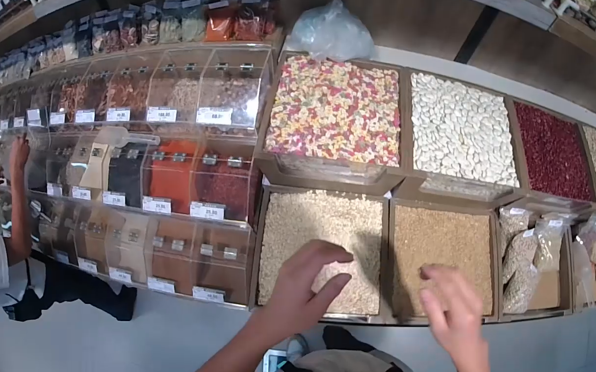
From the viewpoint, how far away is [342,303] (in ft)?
2.350

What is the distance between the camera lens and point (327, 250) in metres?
0.340

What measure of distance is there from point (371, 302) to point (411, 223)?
0.821ft

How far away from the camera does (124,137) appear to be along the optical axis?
80.4 cm

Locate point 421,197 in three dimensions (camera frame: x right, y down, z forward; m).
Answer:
(0.327, 0.028, 0.752)

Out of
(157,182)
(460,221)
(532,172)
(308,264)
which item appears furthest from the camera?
(157,182)

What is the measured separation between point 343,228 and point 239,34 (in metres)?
0.628

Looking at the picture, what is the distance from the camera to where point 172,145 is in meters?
0.856

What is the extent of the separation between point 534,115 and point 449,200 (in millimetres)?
408

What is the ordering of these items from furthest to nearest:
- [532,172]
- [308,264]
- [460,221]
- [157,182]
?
[157,182]
[460,221]
[532,172]
[308,264]

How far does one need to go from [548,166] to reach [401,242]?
50.1 cm

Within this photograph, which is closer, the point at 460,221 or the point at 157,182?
the point at 460,221

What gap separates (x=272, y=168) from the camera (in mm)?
718

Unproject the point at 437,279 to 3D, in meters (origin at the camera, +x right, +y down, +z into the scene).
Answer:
(0.161, 0.110, 0.313)

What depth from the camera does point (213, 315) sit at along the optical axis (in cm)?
137.6

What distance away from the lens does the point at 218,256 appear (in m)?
0.904

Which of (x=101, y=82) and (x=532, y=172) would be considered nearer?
(x=532, y=172)

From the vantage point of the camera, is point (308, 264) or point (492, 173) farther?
point (492, 173)

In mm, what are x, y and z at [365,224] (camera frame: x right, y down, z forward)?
(179, 103, 782)

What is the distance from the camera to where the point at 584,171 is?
636mm

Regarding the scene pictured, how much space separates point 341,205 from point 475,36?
0.654 meters

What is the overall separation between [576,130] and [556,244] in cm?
41.4

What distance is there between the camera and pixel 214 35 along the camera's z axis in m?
0.779
